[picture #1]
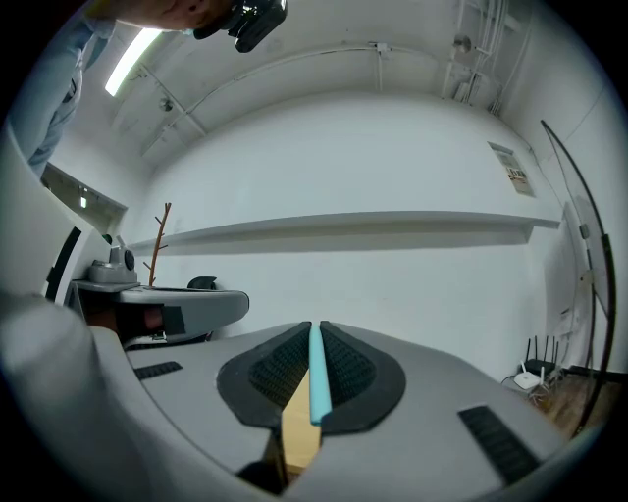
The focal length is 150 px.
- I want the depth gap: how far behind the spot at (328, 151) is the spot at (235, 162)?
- 19 cm
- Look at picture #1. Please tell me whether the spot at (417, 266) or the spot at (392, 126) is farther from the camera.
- the spot at (392, 126)
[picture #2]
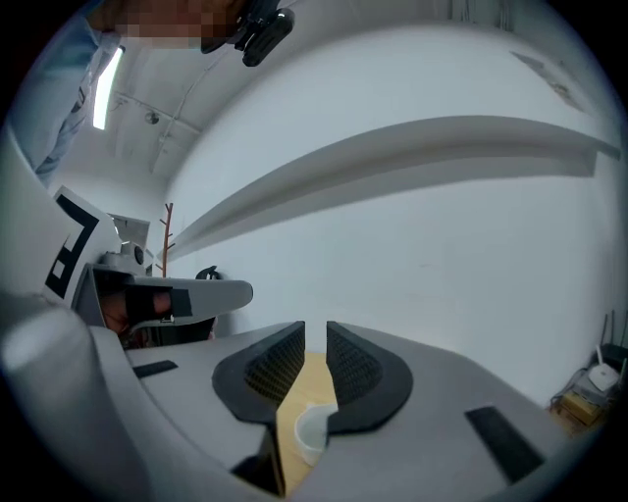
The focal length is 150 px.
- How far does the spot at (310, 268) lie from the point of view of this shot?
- 61 cm
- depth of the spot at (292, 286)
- 64 cm
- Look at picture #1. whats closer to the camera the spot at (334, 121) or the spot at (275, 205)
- the spot at (275, 205)
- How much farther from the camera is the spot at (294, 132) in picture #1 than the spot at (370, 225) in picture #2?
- 51 cm
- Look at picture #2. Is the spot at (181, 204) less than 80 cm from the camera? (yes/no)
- no
